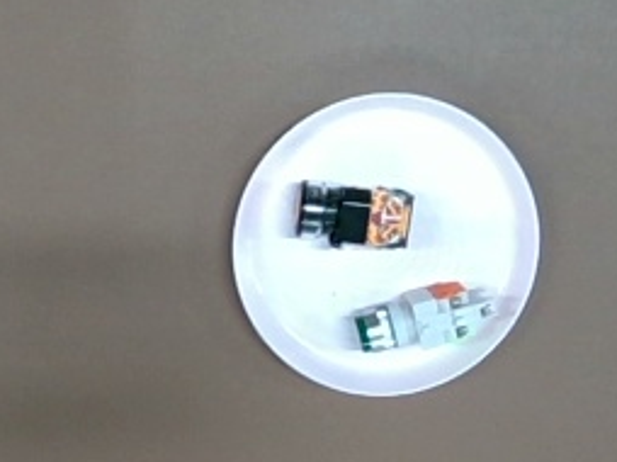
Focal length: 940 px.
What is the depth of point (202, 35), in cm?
56.4
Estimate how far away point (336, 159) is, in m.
0.57
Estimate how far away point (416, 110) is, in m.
0.56
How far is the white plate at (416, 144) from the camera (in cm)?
57.2
